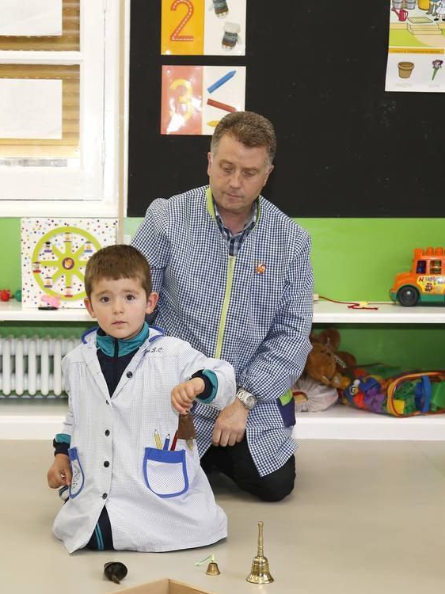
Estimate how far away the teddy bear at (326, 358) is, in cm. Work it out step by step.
Endpoints: (329, 328), (329, 387)
Physical size ~ 24.6 cm
Size in pixels = 387 - 328 = 59 px
Focal length ~ 1000 px
Depth = focal length * physical size / size in pixels = 1000 * 24.6 / 59 = 416.9 cm
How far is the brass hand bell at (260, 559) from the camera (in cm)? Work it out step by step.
Endpoints: (262, 521), (250, 583)
Physical size ~ 14.8 cm
Size in pixels = sqrt((262 - 250)**2 + (583 - 521)**2) = 63 px
Depth = focal length * physical size / size in pixels = 1000 * 14.8 / 63 = 234.9 cm
